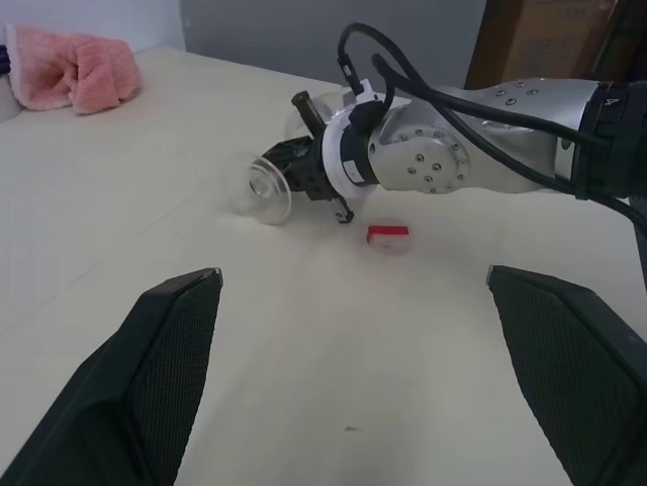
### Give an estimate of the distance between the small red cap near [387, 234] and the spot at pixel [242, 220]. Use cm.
13 centimetres

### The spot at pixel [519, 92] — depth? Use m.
0.21 metres

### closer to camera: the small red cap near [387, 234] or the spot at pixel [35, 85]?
the small red cap near [387, 234]

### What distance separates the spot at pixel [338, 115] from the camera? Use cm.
28 centimetres

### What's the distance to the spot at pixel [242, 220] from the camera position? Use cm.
36 centimetres

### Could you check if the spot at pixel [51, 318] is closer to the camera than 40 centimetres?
yes

